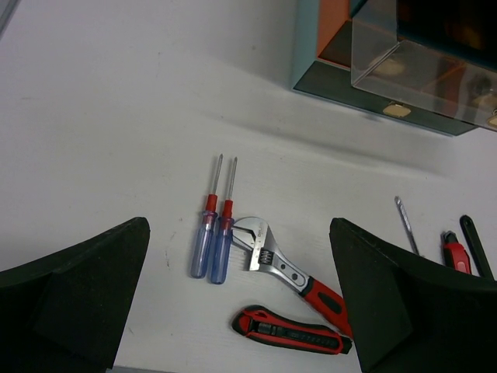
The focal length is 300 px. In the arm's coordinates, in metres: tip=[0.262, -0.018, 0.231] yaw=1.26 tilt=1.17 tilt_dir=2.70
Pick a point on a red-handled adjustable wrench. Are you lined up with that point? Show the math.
Red-handled adjustable wrench: pixel (252, 235)
Where the gripper would land if lowered straight down: (190, 253)
Error right in the image ≈ 0.076 m
Error up in the image ≈ 0.023 m
Image right, in the arm's axes = (cos(yaw), sin(yaw)) = (cos(1.26), sin(1.26)) = (0.306, 0.952)
Image up, in the arm's axes = (-sin(yaw), cos(yaw)) = (-0.952, 0.306)
Move = error right × image right + error up × image up = 0.076 × (0.306, 0.952) + 0.023 × (-0.952, 0.306) = (0.001, 0.079) m
Target = tip + move = (0.262, -0.018) + (0.001, 0.079) = (0.263, 0.061) m
Length of the move = √(0.001² + 0.079²) = 0.079 m
Lined up (within 0.02 m)? 0.079 ≥ 0.02, so no
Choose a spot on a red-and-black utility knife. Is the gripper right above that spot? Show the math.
Red-and-black utility knife: pixel (256, 322)
Where the gripper would land if lowered straight down: (190, 253)
Error right in the image ≈ 0.078 m
Error up in the image ≈ -0.081 m
Image right, in the arm's axes = (cos(yaw), sin(yaw)) = (cos(1.26), sin(1.26)) = (0.306, 0.952)
Image up, in the arm's axes = (-sin(yaw), cos(yaw)) = (-0.952, 0.306)
Move = error right × image right + error up × image up = 0.078 × (0.306, 0.952) + (-0.081) × (-0.952, 0.306) = (0.101, 0.049) m
Target = tip + move = (0.262, -0.018) + (0.101, 0.049) = (0.363, 0.031) m
Length of the move = √(0.101² + 0.049²) = 0.112 m
Lined up (within 0.02 m)? 0.112 ≥ 0.02, so no
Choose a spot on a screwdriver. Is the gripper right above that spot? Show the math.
Screwdriver: pixel (204, 235)
Where the gripper would land if lowered straight down: (190, 253)
Error right in the image ≈ 0.014 m
Error up in the image ≈ 0.021 m
Image right, in the arm's axes = (cos(yaw), sin(yaw)) = (cos(1.26), sin(1.26)) = (0.306, 0.952)
Image up, in the arm's axes = (-sin(yaw), cos(yaw)) = (-0.952, 0.306)
Move = error right × image right + error up × image up = 0.014 × (0.306, 0.952) + 0.021 × (-0.952, 0.306) = (-0.016, 0.020) m
Target = tip + move = (0.262, -0.018) + (-0.016, 0.020) = (0.246, 0.002) m
Length of the move = √((-0.016)² + 0.020²) = 0.026 m
Lined up (within 0.02 m)? 0.026 ≥ 0.02, so no
